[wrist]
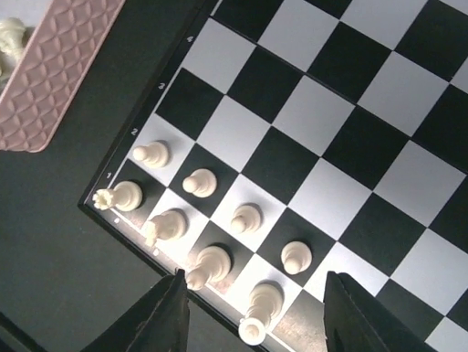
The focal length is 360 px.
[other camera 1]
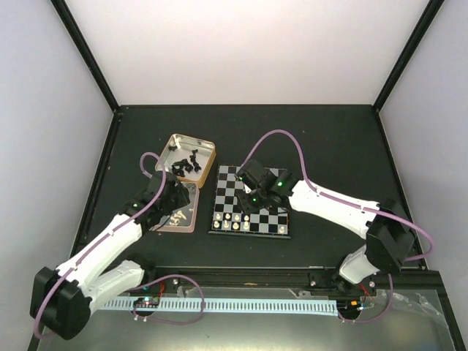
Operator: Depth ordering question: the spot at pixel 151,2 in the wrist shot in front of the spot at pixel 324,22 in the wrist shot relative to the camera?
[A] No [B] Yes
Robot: A
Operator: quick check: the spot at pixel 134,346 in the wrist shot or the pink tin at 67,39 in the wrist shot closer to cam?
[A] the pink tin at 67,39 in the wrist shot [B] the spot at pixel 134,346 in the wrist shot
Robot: B
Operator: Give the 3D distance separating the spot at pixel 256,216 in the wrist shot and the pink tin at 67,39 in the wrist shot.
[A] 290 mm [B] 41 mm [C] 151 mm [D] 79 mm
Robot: C
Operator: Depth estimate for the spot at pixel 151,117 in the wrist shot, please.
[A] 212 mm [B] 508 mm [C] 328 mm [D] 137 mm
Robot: A
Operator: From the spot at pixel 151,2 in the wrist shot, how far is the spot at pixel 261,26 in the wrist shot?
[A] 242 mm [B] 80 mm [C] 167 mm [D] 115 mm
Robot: B
